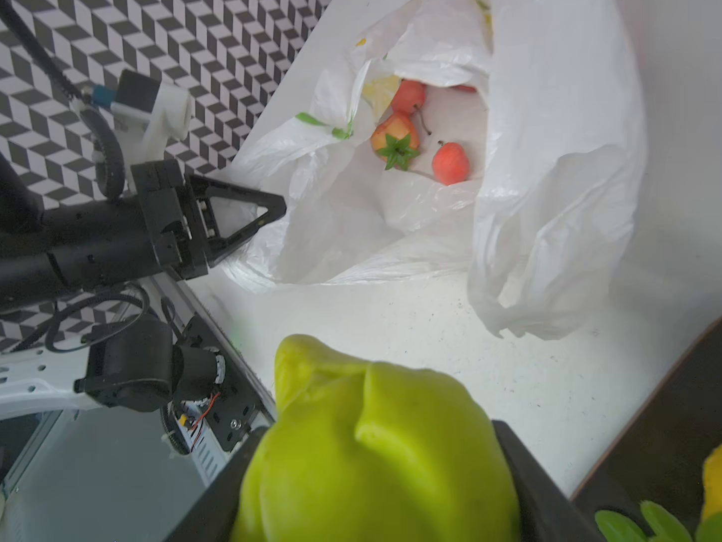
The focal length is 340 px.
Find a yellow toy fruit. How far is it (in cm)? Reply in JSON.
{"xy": [357, 472], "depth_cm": 6.4}
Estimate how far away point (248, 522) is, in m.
0.063
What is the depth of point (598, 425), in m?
0.245
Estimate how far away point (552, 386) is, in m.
0.265
